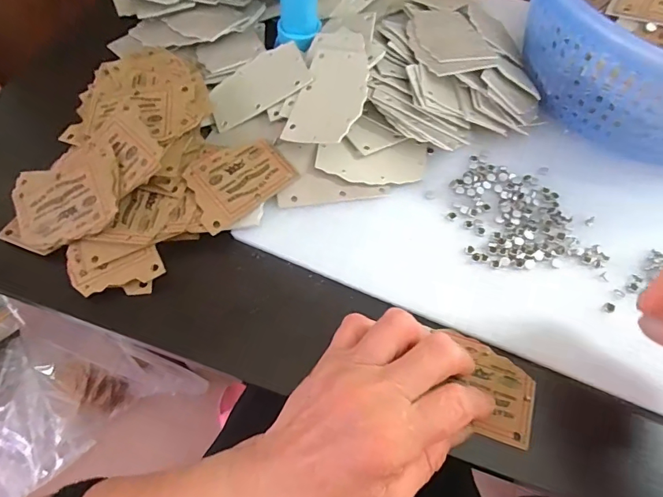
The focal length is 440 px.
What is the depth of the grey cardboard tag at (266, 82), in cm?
36.1
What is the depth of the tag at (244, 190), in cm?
32.6
